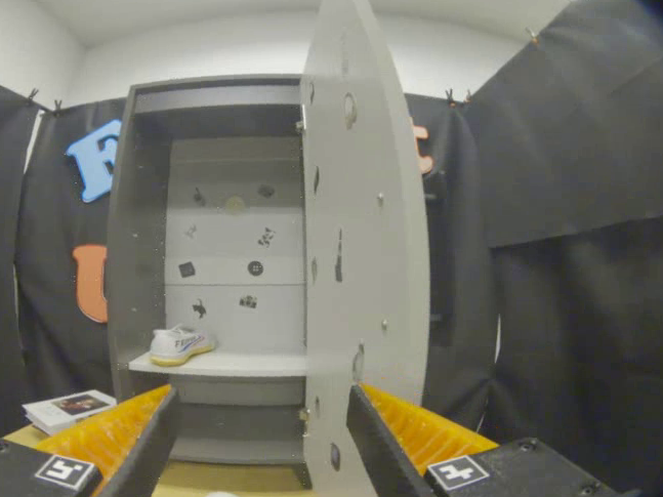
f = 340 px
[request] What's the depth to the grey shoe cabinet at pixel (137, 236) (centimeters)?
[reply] 60.4 cm
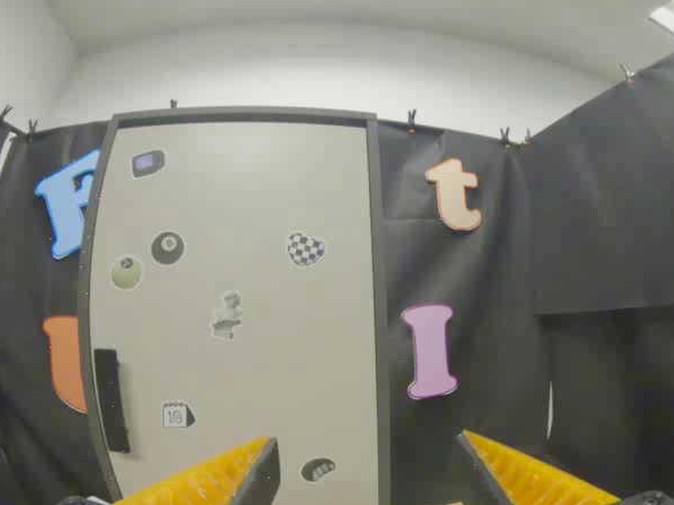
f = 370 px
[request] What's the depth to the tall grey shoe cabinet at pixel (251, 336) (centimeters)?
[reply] 42.7 cm
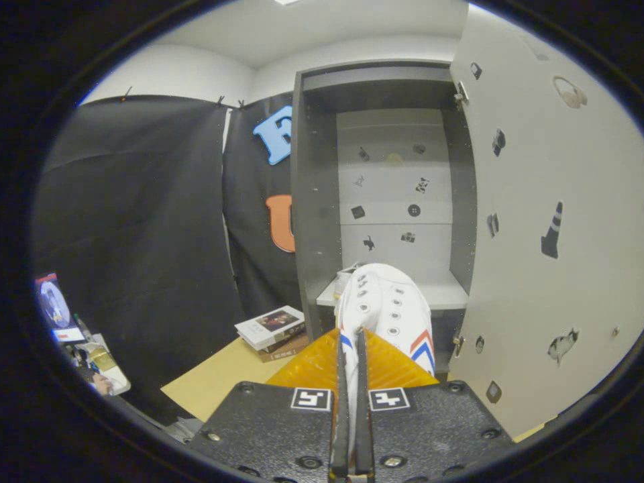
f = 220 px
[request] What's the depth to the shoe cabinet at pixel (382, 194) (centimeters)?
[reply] 64.5 cm
